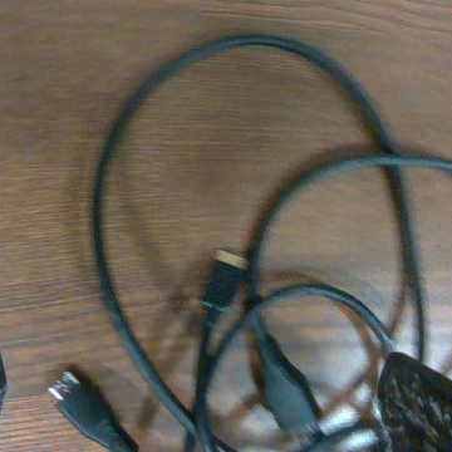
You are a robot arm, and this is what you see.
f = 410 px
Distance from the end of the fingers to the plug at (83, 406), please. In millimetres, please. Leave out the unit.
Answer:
98
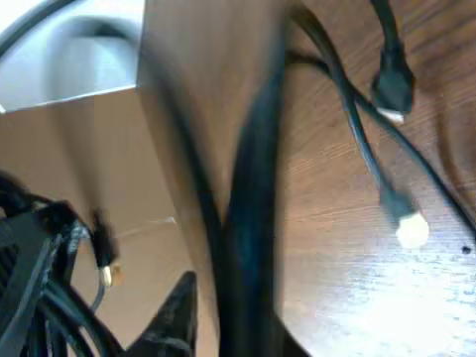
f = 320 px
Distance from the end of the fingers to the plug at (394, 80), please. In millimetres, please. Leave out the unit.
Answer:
172
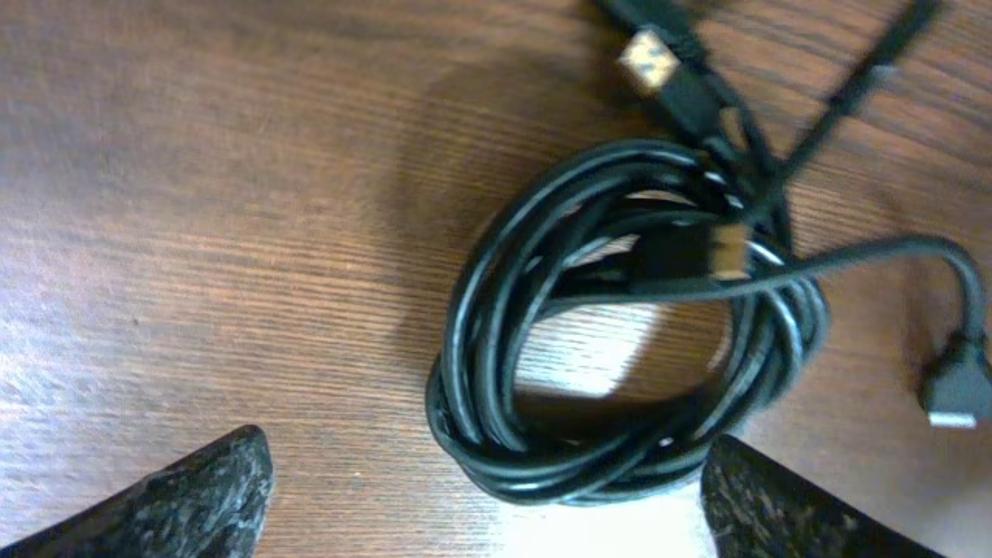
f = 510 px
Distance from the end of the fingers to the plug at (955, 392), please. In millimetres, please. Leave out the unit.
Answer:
208
